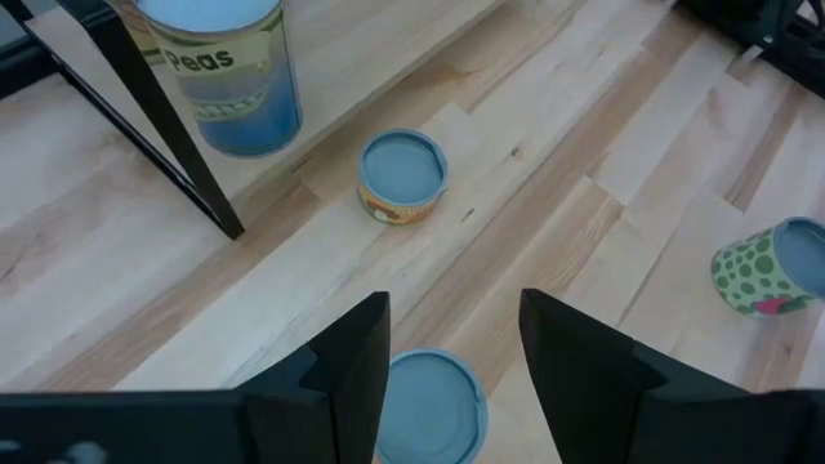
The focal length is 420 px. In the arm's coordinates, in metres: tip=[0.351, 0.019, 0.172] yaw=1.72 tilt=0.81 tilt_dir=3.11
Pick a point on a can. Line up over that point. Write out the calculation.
Can: at (432, 406)
Where the gripper would land: (379, 383)
Gap right in the picture ≈ 0.024 m
Gap up in the picture ≈ -0.017 m
Picture right, in the arm's axes = (cos(yaw), sin(yaw)) = (cos(1.72), sin(1.72)) = (-0.149, 0.989)
Picture up, in the arm's axes = (-sin(yaw), cos(yaw)) = (-0.989, -0.149)
Move = gap right × picture right + gap up × picture up = 0.024 × (-0.149, 0.989) + (-0.017) × (-0.989, -0.149) = (0.013, 0.026) m
Target = tip + move = (0.351, 0.019) + (0.013, 0.026) = (0.364, 0.045) m
Distance to move = √(0.013² + 0.026²) = 0.029 m
Lined up before the move (within 0.02 m)? 0.029 ≥ 0.02, so no
